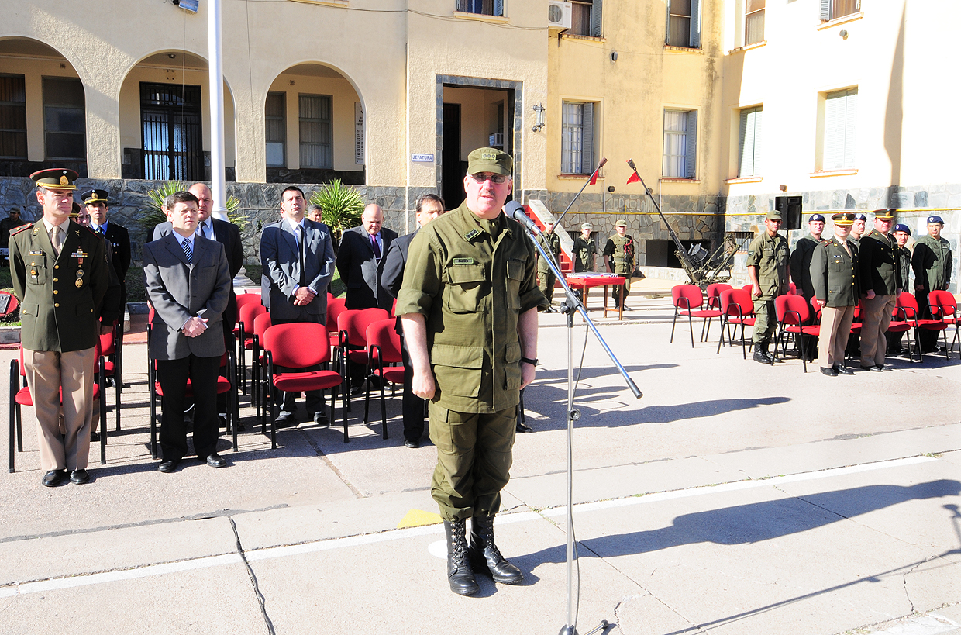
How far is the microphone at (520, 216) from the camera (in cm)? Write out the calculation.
Edge pixels: (505, 202), (540, 234)
Physical size parallel to the image plane ≈ 21.8 cm
Size in pixels = √((540 - 505)² + (234 - 202)²) = 47 px
Focal length ≈ 770 px
Depth = focal length · physical size / size in pixels = 770 · 21.8 / 47 = 357.1 cm
